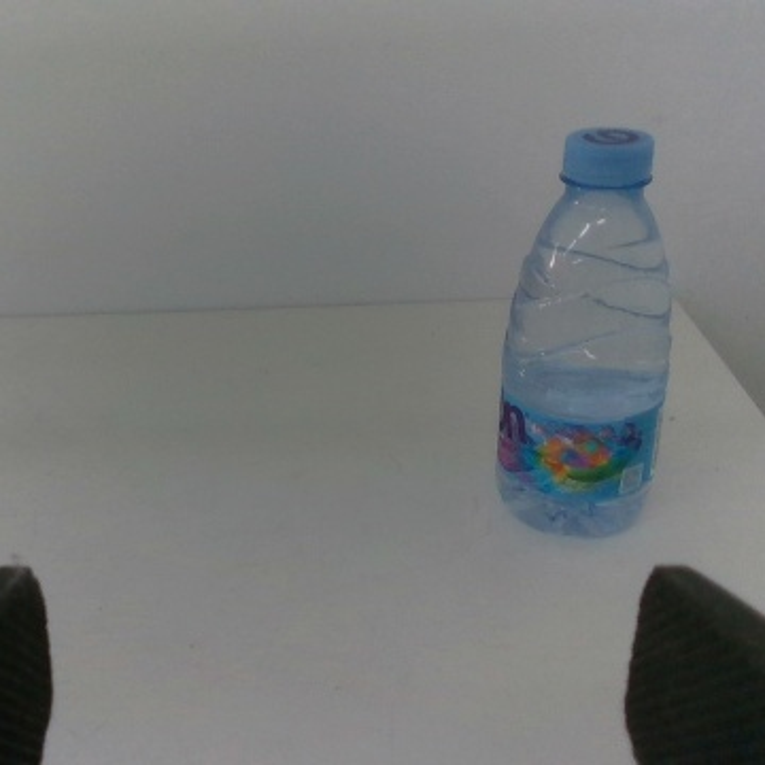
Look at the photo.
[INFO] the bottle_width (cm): 5.9
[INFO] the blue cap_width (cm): 2.9
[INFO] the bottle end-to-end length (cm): 16.5
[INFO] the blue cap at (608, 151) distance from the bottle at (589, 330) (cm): 6.7
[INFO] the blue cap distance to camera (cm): 33.3
